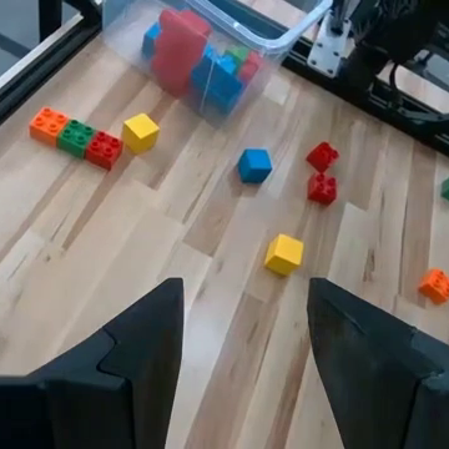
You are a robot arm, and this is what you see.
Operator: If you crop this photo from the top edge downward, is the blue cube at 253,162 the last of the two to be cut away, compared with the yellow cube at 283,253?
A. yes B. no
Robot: B
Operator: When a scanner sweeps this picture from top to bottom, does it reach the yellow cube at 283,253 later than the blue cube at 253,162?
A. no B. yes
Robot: B
